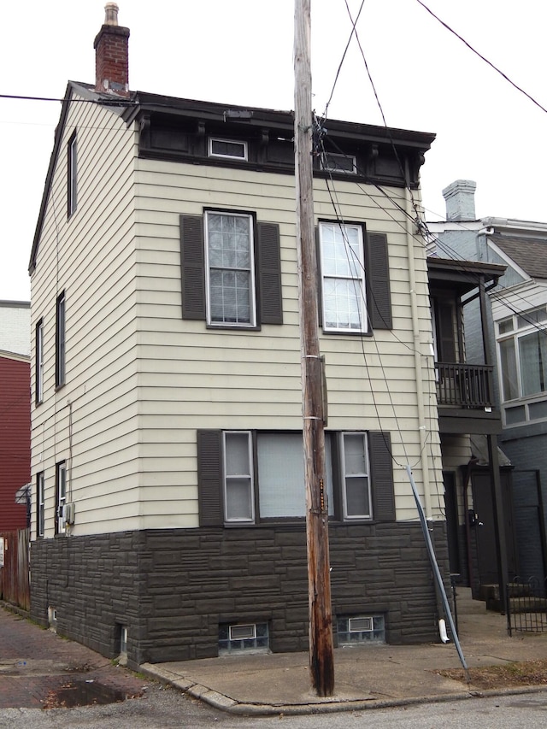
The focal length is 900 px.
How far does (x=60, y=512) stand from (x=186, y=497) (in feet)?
18.8

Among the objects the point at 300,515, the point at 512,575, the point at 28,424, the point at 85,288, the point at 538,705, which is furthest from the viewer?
the point at 28,424

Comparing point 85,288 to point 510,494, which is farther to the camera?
point 510,494

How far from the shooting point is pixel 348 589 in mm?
13742

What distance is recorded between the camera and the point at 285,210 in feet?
47.5

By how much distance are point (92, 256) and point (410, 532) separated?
7.19m

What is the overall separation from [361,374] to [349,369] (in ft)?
0.76

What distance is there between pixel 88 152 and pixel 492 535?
1158 cm

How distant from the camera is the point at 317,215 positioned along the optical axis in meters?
14.8

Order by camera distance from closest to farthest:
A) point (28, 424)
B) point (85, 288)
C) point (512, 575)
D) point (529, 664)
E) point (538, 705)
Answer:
point (538, 705) → point (529, 664) → point (85, 288) → point (512, 575) → point (28, 424)

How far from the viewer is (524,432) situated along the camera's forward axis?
21.1m

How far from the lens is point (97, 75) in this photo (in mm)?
16859

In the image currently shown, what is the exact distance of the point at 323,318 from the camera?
14.5 metres

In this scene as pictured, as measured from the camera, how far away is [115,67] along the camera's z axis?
16.8 metres

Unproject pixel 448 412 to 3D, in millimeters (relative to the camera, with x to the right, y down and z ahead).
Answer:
(3252, 891, 16766)

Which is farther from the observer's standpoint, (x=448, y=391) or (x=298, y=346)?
(x=448, y=391)

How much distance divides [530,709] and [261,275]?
7.46 metres

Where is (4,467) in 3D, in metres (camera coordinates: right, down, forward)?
(-9.24, 3.56, 30.98)

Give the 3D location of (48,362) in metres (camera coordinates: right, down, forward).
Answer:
(-4.80, -0.04, 19.19)

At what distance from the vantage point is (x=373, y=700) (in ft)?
31.5

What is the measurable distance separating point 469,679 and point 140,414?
565cm

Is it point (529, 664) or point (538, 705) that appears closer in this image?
point (538, 705)

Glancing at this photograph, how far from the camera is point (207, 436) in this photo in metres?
13.2
